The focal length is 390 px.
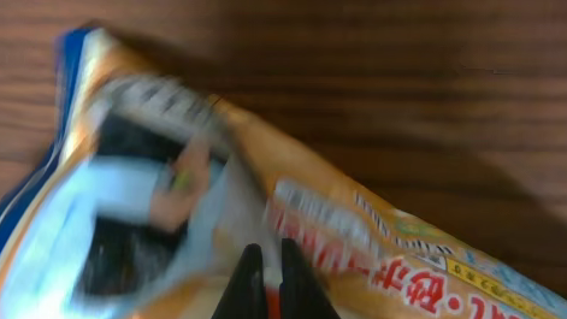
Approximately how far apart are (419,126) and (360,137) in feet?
0.06

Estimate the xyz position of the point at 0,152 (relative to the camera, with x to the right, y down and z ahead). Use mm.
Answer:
(-92, -2, 122)

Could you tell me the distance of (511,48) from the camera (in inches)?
4.24

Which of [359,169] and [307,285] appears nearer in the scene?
[307,285]

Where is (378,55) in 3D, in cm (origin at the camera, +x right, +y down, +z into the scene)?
(2.7, -2.9, 11.0)

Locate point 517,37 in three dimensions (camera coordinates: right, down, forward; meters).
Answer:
(0.063, -0.033, 0.107)

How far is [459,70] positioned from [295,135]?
0.161 ft

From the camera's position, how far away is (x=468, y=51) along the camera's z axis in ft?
0.36

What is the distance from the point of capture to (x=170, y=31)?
11.1 cm

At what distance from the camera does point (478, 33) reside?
10.7 cm

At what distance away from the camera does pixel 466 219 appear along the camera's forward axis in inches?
4.69

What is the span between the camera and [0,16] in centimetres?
11.2

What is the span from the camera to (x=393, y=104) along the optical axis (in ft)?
0.37

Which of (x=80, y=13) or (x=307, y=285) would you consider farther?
(x=80, y=13)

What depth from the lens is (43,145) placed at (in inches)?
4.75

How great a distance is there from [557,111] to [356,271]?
0.238ft

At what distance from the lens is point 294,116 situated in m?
0.12

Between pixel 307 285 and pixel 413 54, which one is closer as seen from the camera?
pixel 307 285

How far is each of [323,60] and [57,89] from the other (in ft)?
0.27

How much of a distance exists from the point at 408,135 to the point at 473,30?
0.109 ft
